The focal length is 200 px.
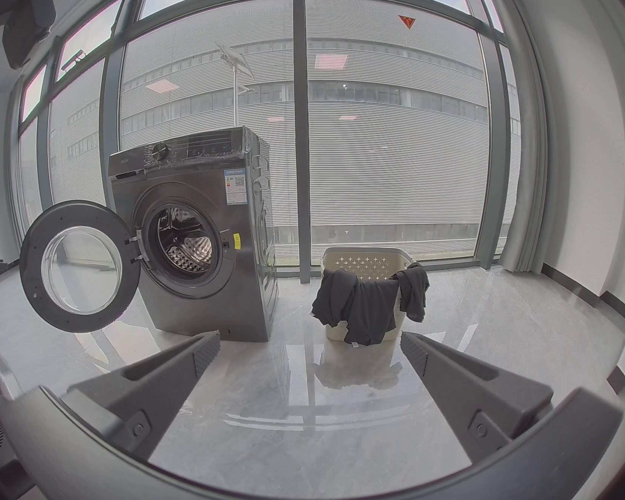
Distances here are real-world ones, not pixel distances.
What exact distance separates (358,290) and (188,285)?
0.634 m

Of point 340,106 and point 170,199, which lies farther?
point 340,106

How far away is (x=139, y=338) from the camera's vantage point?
711mm

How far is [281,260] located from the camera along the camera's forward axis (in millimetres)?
1370

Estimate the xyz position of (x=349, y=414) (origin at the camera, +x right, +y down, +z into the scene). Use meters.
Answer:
(0.119, 0.521, 0.514)

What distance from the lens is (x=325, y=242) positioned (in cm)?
132.6

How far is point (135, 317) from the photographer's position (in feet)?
2.761

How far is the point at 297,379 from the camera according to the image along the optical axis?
642 millimetres

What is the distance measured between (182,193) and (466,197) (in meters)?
1.748

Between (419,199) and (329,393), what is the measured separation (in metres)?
1.253

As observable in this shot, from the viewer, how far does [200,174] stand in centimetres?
51.8

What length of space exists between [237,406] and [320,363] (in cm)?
33.8

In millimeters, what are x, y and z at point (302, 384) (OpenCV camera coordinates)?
(-32, 479, 620)

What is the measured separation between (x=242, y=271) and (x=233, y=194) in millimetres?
260

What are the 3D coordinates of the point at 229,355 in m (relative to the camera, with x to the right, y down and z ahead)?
(-0.338, 0.442, 0.723)

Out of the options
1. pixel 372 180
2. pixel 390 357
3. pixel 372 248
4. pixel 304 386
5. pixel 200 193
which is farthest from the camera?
pixel 372 180

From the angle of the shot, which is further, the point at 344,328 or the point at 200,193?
the point at 344,328

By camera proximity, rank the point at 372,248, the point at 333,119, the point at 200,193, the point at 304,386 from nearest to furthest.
the point at 200,193, the point at 304,386, the point at 372,248, the point at 333,119

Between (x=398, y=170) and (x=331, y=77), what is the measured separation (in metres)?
0.721

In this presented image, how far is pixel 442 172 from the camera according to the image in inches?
45.59

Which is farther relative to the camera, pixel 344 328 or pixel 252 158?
pixel 344 328

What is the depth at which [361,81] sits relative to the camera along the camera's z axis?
0.923 meters

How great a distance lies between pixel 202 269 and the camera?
0.725 meters
